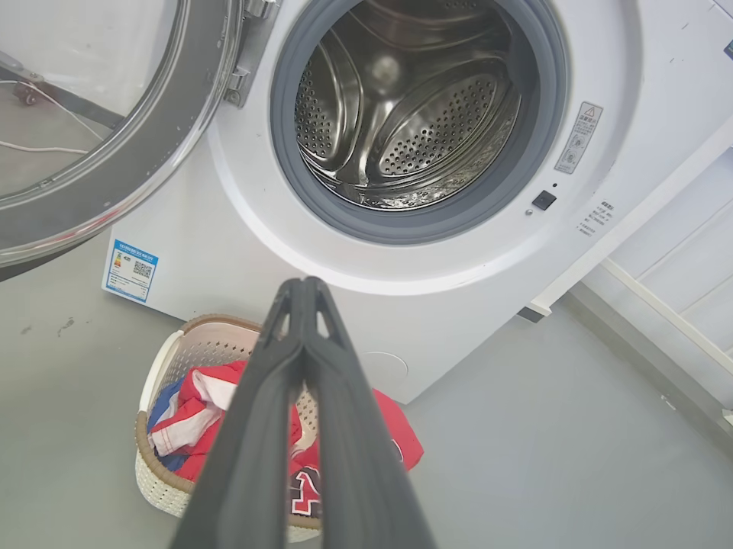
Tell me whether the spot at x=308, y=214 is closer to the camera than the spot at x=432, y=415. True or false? true
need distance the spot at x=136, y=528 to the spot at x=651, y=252 about 209.3 cm
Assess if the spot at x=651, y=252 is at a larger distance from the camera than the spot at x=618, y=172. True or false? true
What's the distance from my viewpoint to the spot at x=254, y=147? about 45.5 cm
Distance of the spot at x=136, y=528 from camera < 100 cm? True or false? true
